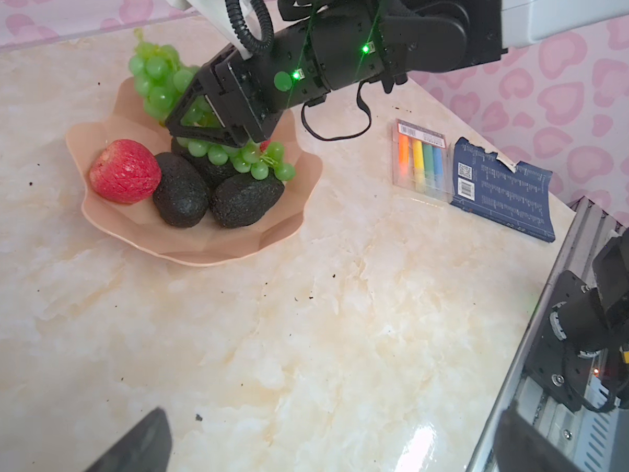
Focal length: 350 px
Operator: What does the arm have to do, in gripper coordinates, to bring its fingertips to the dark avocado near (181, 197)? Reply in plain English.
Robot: The TCP reaches the dark avocado near (181, 197) after a tool-frame translation of 5.6 inches to the left, 1.7 inches down and 10.4 inches forward.
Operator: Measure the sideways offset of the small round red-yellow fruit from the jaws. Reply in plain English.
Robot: To be in line with the small round red-yellow fruit, the fingertips should slide 7.1 inches to the left.
